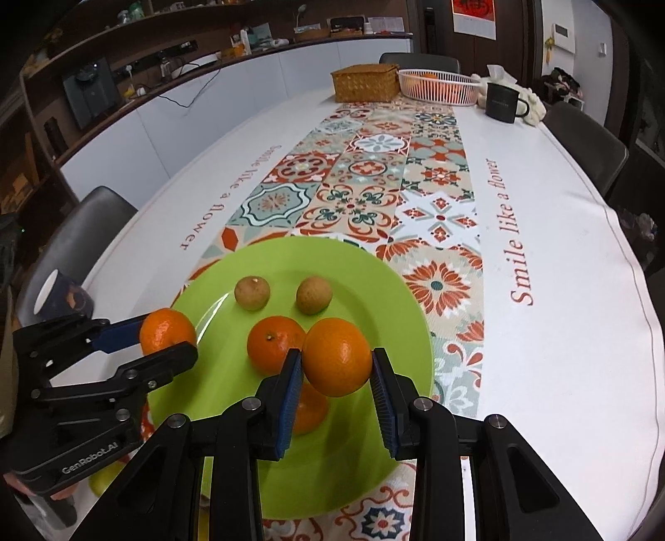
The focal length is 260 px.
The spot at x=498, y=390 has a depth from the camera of 5.6 inches.
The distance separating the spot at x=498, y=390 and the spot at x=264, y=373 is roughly 6.3 inches.
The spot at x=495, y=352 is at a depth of 6.2 inches.
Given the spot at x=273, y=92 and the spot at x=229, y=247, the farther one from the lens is the spot at x=273, y=92.
